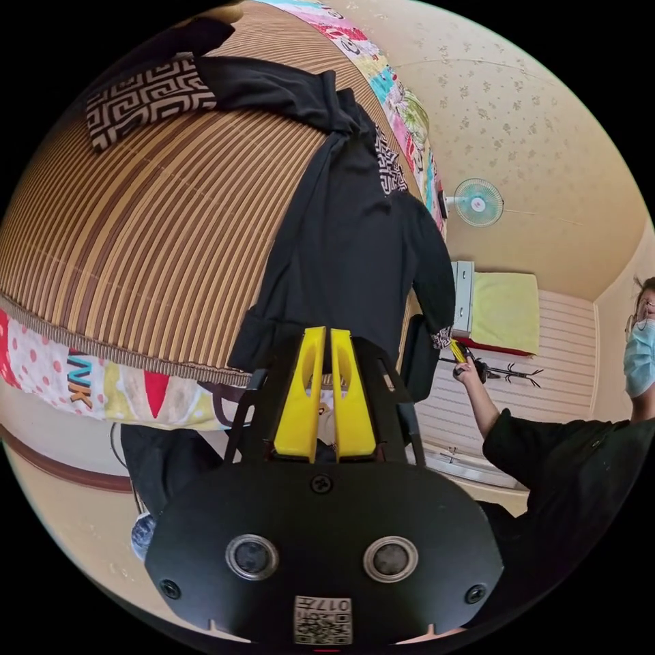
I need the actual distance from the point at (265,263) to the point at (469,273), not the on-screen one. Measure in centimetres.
285
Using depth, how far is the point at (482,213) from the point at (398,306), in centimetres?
148
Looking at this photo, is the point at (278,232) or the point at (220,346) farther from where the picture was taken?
point at (278,232)
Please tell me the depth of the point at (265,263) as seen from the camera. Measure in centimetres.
22
